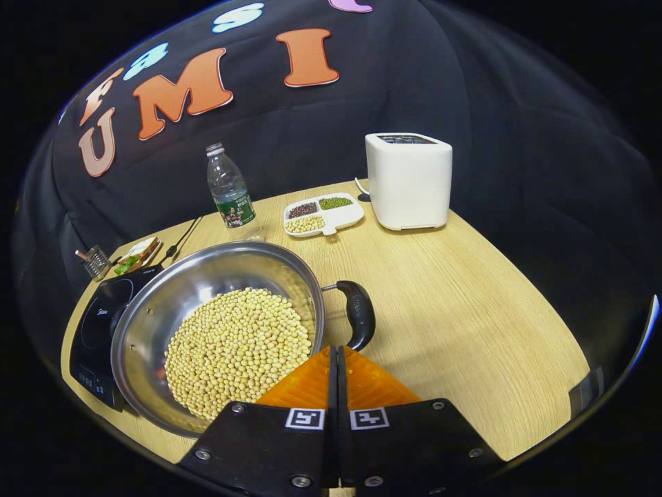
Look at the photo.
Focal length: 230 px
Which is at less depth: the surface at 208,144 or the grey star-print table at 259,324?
I can't tell, because I don't see any grey star-print table.

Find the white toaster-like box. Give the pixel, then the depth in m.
408,181, 0.294 m

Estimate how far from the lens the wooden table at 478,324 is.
Around 0.182 m

